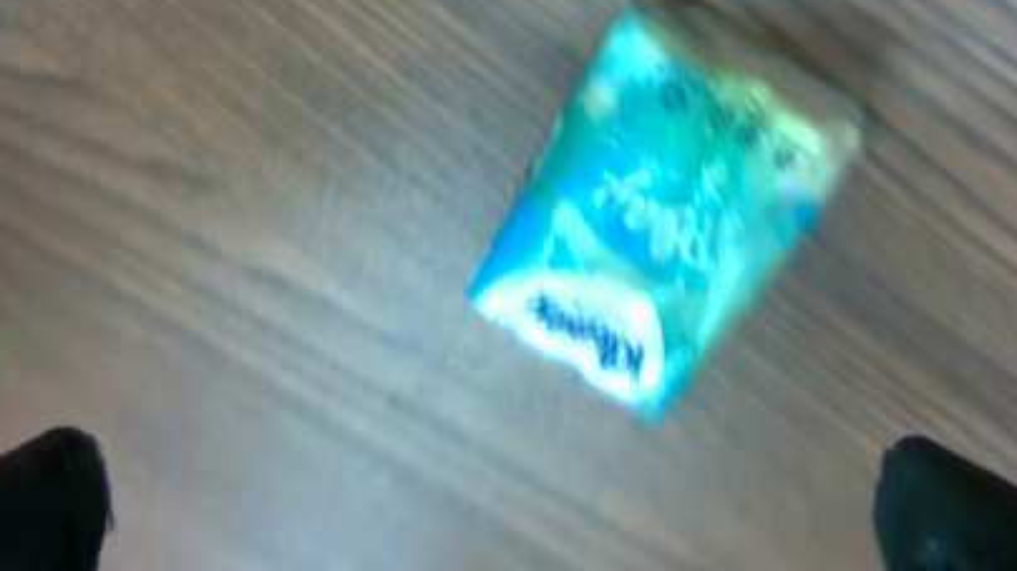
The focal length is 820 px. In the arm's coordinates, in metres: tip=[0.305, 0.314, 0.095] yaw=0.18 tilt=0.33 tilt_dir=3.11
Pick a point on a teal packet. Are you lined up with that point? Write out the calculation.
Teal packet: at (701, 149)
Spot straight below the gripper: (612, 235)
Error right in the picture ≈ 0.016 m
Error up in the picture ≈ 0.019 m
Picture right, in the arm's axes = (cos(yaw), sin(yaw)) = (cos(0.18), sin(0.18)) = (0.984, 0.179)
Picture up, in the arm's axes = (-sin(yaw), cos(yaw)) = (-0.179, 0.984)
Move = error right * picture right + error up * picture up = 0.016 * (0.984, 0.179) + 0.019 * (-0.179, 0.984) = (0.012, 0.022) m
Goal = tip + move = (0.305, 0.314) + (0.012, 0.022) = (0.317, 0.336) m
Distance to move = sqrt(0.012^2 + 0.022^2) = 0.025 m
Lined up (within 0.02 m)? 0.025 >= 0.02, so no
